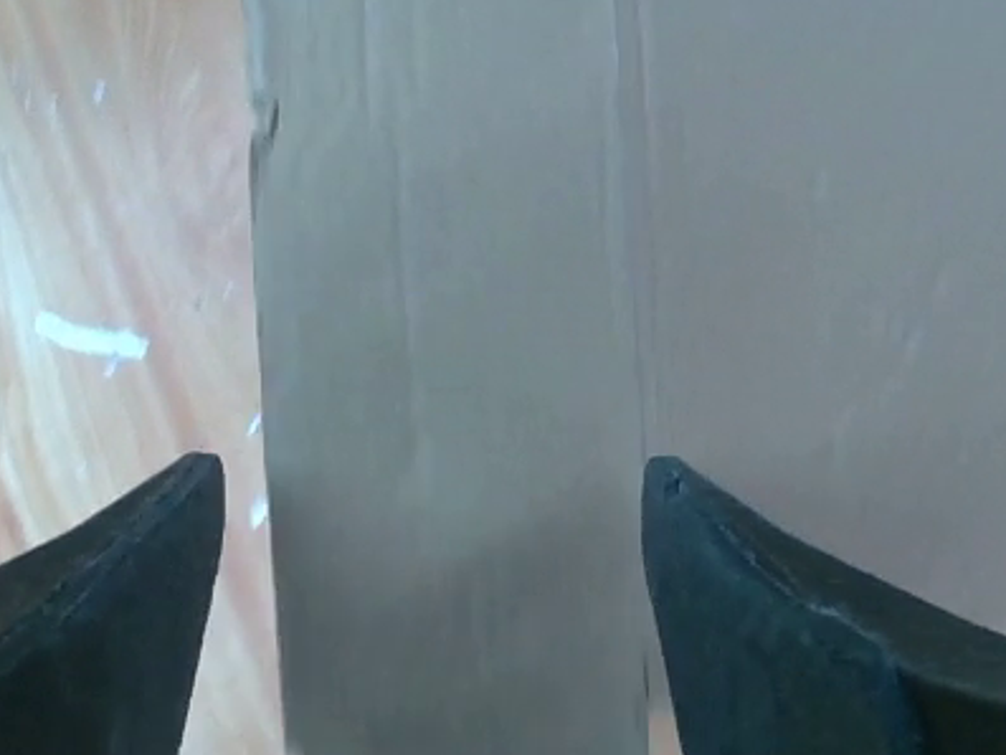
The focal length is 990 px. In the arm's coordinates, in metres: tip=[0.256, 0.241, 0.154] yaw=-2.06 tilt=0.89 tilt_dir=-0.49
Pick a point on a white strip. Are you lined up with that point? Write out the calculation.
White strip: at (95, 340)
Spot straight below the gripper: (415, 423)
Offset right in the picture ≈ -0.095 m
Offset up in the picture ≈ 0.023 m
Picture right, in the arm's axes = (cos(yaw), sin(yaw)) = (cos(-2.06), sin(-2.06)) = (-0.470, -0.883)
Picture up, in the arm's axes = (-sin(yaw), cos(yaw)) = (0.883, -0.470)
Move = offset right * picture right + offset up * picture up = -0.095 * (-0.470, -0.883) + 0.023 * (0.883, -0.470) = (0.065, 0.073) m
Goal = tip + move = (0.256, 0.241) + (0.065, 0.073) = (0.321, 0.314) m
Length of the move = sqrt(0.065^2 + 0.073^2) = 0.098 m
Lined up (within 0.02 m)? 0.098 >= 0.02, so no
